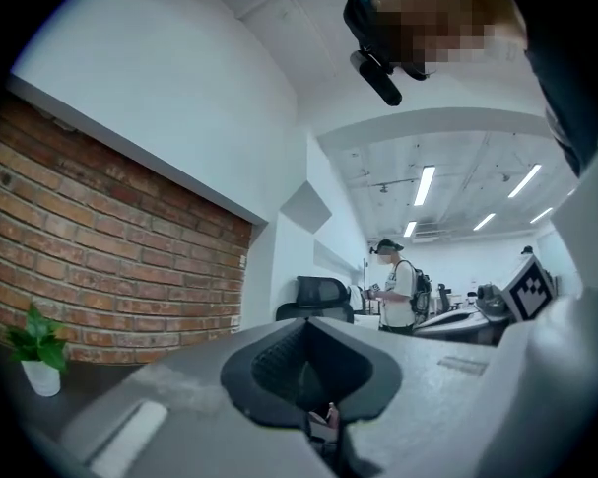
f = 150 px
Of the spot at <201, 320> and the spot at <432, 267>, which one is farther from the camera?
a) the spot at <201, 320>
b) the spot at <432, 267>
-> b
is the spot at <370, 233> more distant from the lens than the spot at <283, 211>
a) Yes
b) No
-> a
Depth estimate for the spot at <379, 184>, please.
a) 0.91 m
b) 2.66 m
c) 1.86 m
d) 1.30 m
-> b
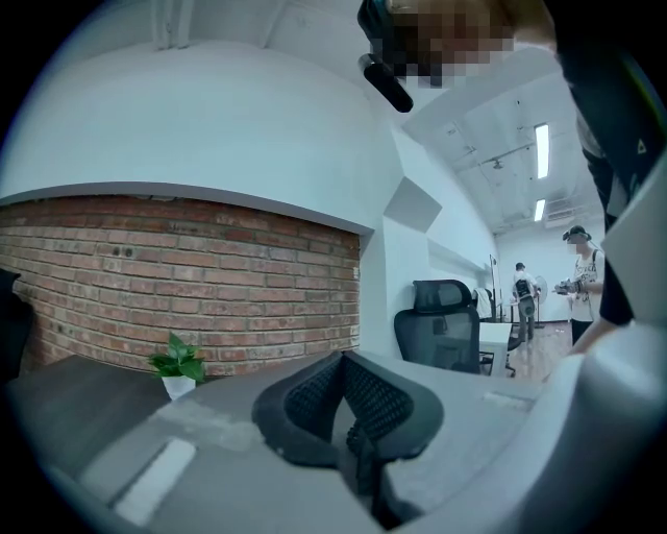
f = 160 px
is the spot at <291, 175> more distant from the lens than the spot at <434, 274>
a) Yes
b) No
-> b
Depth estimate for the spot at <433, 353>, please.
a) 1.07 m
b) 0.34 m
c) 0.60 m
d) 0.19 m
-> c
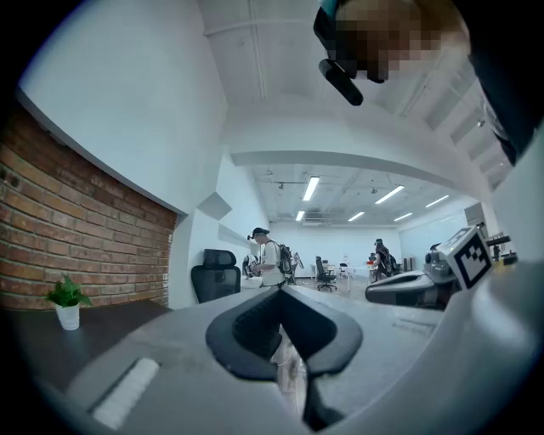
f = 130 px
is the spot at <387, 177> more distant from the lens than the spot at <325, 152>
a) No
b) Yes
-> b
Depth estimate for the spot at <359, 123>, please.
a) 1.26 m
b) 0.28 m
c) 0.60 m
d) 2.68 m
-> a
